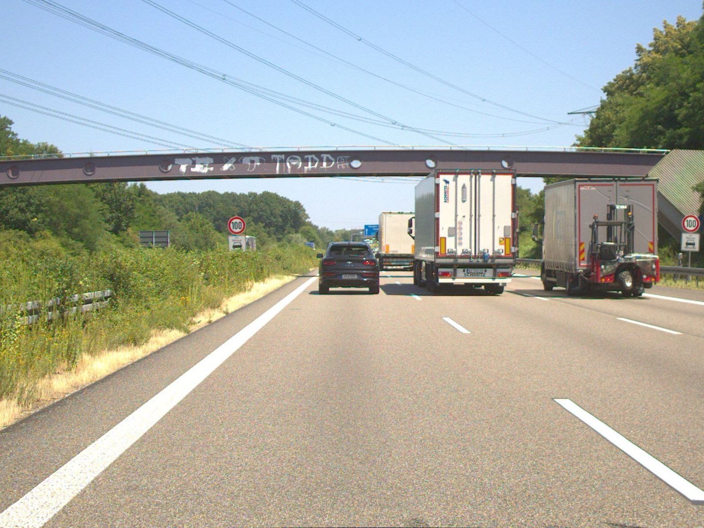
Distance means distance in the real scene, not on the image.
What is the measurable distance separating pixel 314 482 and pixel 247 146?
2790 inches

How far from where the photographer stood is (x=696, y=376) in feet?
57.7

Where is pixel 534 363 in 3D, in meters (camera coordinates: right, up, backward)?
(2.37, -1.28, -19.51)

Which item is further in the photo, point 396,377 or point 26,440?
point 396,377

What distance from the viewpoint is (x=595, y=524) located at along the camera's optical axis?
26.6 feet

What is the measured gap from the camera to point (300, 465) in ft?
34.2

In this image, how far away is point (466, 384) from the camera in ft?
53.8

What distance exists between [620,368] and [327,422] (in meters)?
6.68

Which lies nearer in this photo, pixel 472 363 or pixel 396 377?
pixel 396 377

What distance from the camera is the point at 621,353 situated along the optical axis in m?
21.5

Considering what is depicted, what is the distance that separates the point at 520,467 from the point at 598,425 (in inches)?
94.7

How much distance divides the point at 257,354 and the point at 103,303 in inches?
99.7

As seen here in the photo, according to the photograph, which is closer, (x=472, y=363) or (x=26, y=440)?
(x=26, y=440)

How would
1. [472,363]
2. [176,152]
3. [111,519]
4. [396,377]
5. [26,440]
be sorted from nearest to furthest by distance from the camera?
[111,519] < [26,440] < [396,377] < [472,363] < [176,152]

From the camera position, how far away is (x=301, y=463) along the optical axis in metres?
10.5

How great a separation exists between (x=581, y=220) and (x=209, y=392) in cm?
3401

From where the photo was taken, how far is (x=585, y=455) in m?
11.0

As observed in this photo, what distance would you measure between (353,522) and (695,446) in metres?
4.07

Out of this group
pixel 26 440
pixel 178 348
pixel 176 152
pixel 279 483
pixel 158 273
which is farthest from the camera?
pixel 176 152

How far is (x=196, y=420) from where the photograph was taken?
13.0 meters

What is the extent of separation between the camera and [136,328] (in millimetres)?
22793

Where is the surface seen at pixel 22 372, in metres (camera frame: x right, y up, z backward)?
(-3.08, -1.00, -14.12)

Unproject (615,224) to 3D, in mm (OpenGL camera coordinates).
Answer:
(7932, 1171, -45246)
